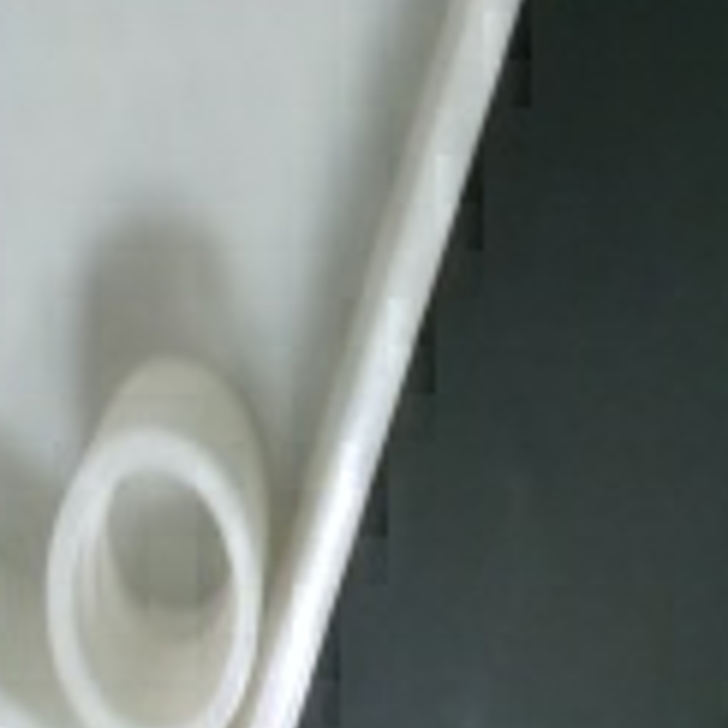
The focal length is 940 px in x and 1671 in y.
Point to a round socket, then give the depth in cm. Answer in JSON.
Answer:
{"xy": [170, 563], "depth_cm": 17.4}

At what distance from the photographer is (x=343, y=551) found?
5.81 inches

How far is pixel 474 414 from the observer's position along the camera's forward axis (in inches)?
6.90

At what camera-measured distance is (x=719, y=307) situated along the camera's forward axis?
17.4 cm

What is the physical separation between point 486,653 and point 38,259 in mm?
92

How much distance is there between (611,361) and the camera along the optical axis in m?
0.17

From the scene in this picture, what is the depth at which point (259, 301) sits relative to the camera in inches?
6.73

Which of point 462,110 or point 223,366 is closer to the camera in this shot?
point 462,110

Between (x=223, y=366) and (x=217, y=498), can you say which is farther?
(x=223, y=366)

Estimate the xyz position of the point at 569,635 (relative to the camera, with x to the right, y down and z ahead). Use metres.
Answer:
(0.040, 0.030, 0.182)

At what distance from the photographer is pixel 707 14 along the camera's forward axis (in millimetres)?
167

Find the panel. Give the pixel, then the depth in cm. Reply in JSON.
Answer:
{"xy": [80, 86], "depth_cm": 16.5}

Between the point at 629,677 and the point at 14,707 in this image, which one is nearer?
the point at 14,707

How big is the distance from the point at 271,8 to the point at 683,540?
3.77 inches

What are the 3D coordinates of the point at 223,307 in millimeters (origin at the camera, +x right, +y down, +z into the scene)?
(-25, -6, 171)

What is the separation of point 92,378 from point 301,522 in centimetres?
4.1

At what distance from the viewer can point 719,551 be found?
181 millimetres

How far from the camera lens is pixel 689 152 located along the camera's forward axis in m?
0.17
